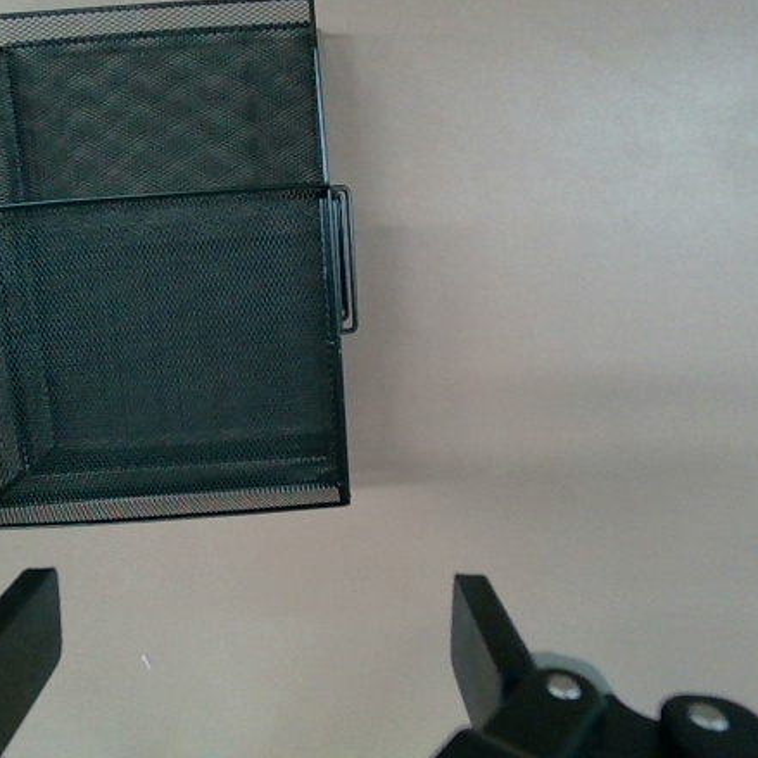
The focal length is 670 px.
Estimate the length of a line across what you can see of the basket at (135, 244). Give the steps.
True size: about 35.0 cm
Edge pixels: (118, 7), (152, 517)
Apparent size = sqrt((152 - 118)^2 + (517 - 7)^2) = 511 px
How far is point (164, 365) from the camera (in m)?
0.547
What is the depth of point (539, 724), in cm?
9.6
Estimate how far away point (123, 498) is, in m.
0.427
